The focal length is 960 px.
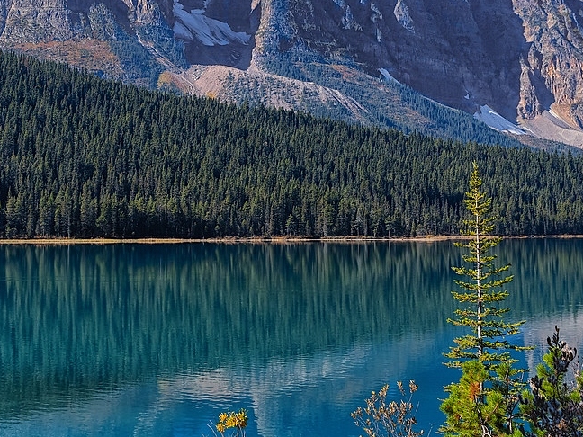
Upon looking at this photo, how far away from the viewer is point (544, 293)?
78219 millimetres

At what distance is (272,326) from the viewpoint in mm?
56020

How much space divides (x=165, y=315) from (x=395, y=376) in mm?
22788

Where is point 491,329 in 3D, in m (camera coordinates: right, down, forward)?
(3.88, 2.17, 19.93)

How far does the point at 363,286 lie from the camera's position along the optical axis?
81124 mm

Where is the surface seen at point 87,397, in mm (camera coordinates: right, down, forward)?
(-7649, 6619, 35359)

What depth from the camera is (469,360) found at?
18.6 metres

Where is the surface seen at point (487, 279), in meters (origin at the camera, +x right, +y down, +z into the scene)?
(3.97, 1.22, 20.78)

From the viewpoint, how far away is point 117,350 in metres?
46.4

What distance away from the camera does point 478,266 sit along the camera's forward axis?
2142 centimetres

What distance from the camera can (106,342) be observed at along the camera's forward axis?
4879cm

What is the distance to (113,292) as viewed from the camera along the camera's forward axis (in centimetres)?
7282

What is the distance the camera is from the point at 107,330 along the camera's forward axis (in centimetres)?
5292
